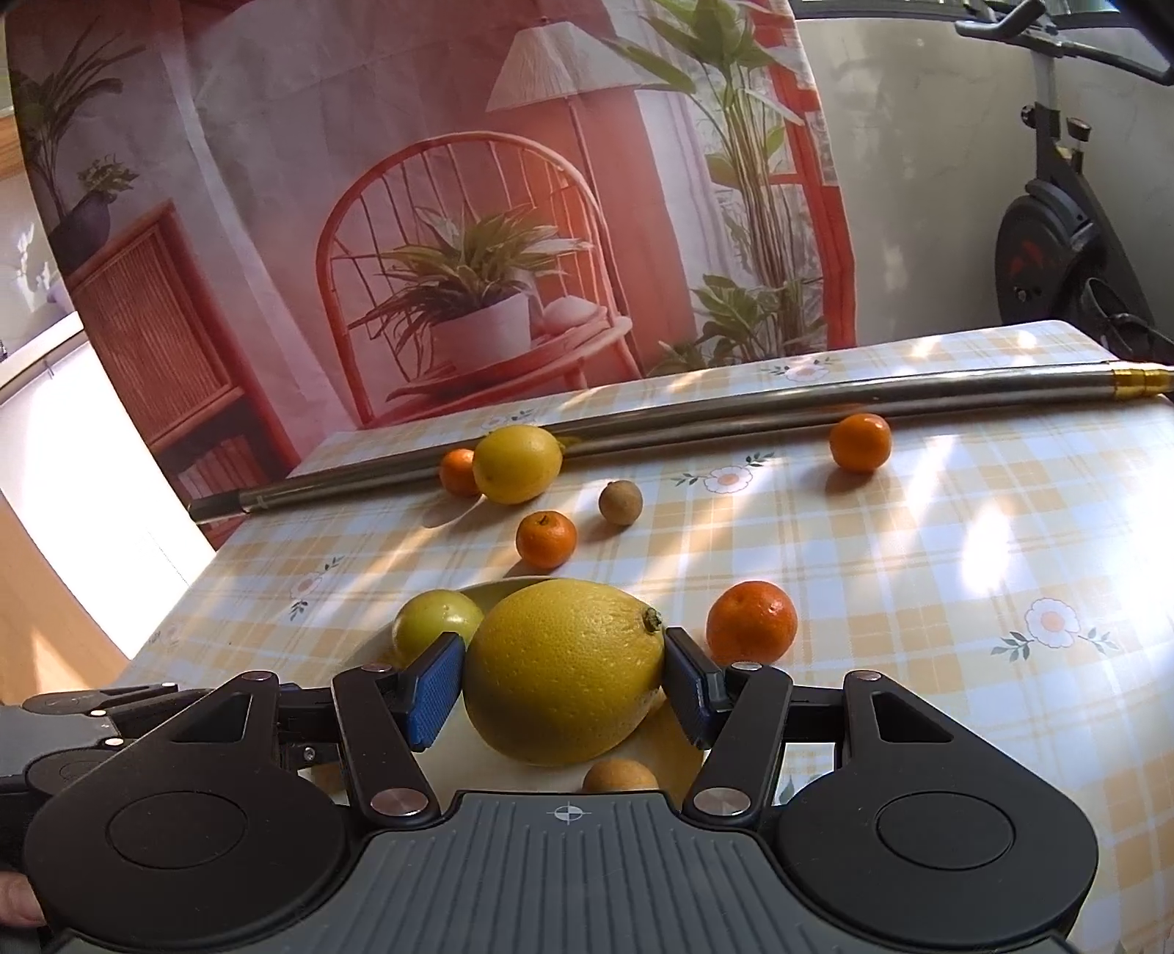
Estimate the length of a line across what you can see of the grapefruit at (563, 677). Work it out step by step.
Physical span ≈ 4.7 cm
Edge pixels: (561, 578), (565, 766)
Span in pixels = √((565 - 561)² + (766 - 578)²) = 188 px
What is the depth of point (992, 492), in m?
0.243
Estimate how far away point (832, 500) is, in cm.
28.9
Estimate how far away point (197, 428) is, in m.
0.632
